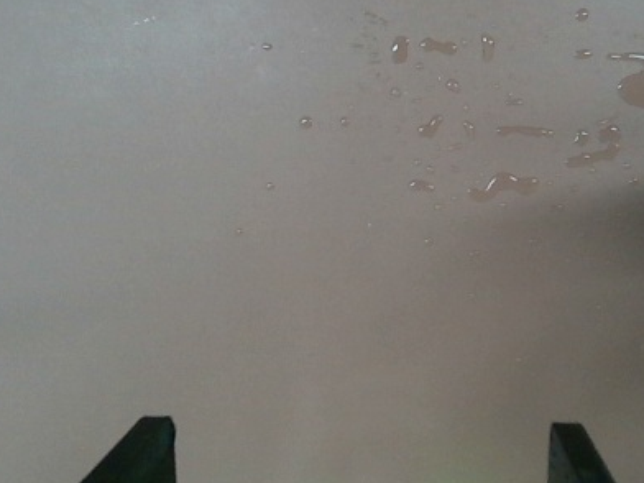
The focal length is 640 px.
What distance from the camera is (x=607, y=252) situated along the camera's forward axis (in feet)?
2.06

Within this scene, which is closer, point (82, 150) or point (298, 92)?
point (298, 92)

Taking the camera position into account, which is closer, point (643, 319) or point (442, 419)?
point (643, 319)

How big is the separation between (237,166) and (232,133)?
0.108 feet

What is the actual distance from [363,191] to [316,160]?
5.7cm

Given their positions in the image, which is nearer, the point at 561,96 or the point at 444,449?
the point at 561,96

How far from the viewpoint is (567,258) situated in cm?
63.6

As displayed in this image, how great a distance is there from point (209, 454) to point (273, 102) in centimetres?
40.2

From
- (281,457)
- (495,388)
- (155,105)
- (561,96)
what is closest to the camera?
(561,96)

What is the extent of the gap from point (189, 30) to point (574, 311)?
0.48 meters

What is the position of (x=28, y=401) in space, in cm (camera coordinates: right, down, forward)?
(-32.0, 17.6, 75.2)

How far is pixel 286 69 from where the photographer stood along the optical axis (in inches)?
24.22

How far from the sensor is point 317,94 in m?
0.62

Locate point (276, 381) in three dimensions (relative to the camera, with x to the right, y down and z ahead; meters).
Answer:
(-0.047, 0.153, 0.713)

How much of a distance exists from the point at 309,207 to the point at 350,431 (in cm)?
25.9

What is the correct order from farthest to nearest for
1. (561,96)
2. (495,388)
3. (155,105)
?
(495,388)
(155,105)
(561,96)

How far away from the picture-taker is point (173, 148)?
0.65 metres

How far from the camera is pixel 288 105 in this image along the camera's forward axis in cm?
62.5

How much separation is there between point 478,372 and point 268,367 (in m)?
0.23

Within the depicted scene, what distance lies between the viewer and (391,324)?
679 mm

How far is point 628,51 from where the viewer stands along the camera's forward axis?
0.57 metres

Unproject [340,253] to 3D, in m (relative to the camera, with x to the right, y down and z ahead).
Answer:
(0.021, 0.012, 0.662)

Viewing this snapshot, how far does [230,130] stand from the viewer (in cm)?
63.9
